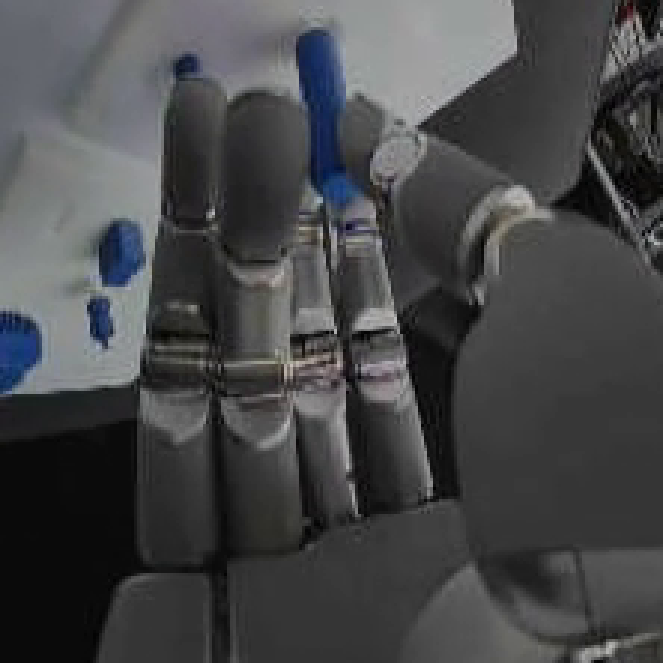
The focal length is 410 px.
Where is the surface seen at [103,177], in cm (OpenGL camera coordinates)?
(-10.2, 4.9, -15.9)

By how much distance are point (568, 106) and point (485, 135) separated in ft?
0.312

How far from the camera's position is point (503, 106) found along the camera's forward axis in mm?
256

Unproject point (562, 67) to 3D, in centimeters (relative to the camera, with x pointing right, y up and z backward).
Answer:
(16.5, 15.6, -23.4)

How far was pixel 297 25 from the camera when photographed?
138mm

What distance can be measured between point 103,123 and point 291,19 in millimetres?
79

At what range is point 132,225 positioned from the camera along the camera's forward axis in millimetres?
182

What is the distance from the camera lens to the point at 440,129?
25.2cm

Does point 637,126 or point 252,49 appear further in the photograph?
point 637,126

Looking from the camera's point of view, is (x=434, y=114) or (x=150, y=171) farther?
(x=434, y=114)

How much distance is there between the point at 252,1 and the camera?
0.399 ft

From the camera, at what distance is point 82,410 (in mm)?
386

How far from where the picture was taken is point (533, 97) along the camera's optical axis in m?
0.258

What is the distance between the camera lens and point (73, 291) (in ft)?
0.696

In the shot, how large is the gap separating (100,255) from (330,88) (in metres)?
0.131

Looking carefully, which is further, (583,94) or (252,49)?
(583,94)

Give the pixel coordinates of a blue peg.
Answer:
(321, 109)

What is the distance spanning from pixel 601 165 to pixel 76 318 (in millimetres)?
1339
